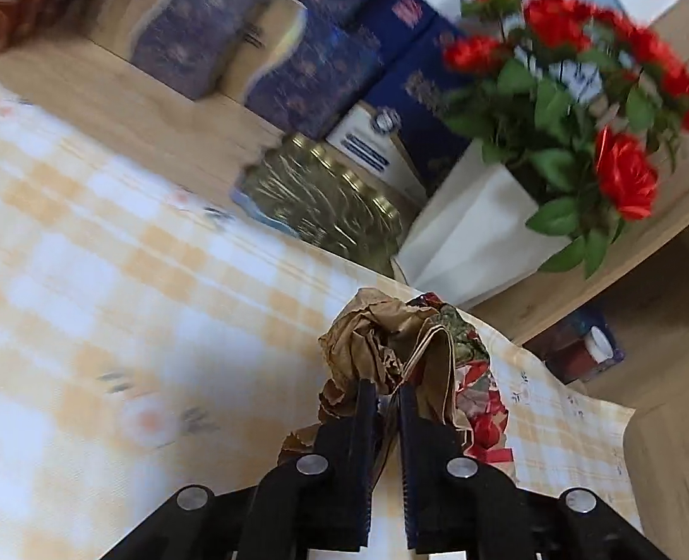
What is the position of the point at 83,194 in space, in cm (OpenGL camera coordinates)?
(-18.3, 6.0, -22.1)

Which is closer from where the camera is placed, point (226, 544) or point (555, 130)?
point (226, 544)

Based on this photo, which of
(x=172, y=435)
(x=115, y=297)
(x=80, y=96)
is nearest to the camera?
(x=172, y=435)

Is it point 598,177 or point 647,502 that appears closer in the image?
point 598,177

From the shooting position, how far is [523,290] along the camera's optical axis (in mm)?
472

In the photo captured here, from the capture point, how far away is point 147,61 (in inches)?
15.03

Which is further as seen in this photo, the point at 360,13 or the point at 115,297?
the point at 360,13

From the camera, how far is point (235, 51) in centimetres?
42.6

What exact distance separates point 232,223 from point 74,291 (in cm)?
14.2

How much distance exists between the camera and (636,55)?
8.21 inches

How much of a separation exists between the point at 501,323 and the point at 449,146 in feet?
0.936

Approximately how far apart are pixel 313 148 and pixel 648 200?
16.52 inches

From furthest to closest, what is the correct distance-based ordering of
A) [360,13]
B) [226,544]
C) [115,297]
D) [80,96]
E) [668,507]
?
[668,507]
[360,13]
[80,96]
[115,297]
[226,544]

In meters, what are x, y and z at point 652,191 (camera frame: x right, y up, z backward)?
(0.251, 0.076, -0.240)

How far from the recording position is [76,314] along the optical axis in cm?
18.0

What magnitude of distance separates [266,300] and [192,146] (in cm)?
21.3

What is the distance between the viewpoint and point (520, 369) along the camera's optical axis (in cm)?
47.3

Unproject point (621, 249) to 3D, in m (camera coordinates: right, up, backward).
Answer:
(0.319, 0.038, -0.368)

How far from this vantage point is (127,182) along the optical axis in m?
0.252

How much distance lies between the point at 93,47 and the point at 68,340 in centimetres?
42.0

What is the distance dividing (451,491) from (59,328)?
0.668 ft

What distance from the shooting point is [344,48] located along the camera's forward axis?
1.373 ft

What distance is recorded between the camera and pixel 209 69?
400 mm
